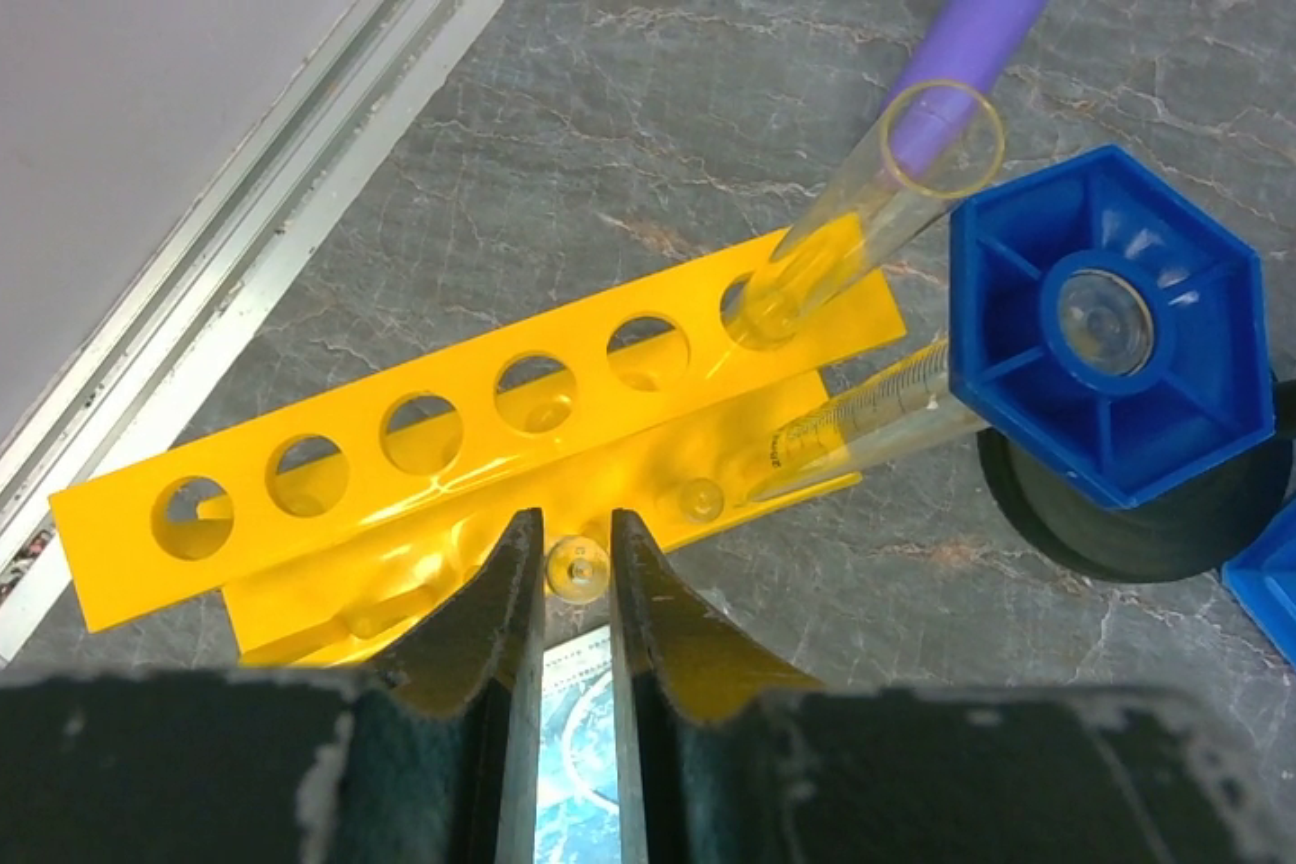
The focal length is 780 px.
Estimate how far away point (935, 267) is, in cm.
30.2
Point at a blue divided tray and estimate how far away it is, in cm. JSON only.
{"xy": [1286, 571], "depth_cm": 26.1}
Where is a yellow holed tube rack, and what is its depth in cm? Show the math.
Location: (542, 450)
Opposite edges: (85, 618), (900, 325)
Size in pixels = √((900 - 85)² + (618 - 325)²) = 866 px
Actual size ≈ 22.6 cm
Depth = focal length × actual size / size in pixels = 780 × 22.6 / 866 = 20.4 cm
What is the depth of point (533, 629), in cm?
9.5
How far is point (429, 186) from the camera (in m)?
0.306
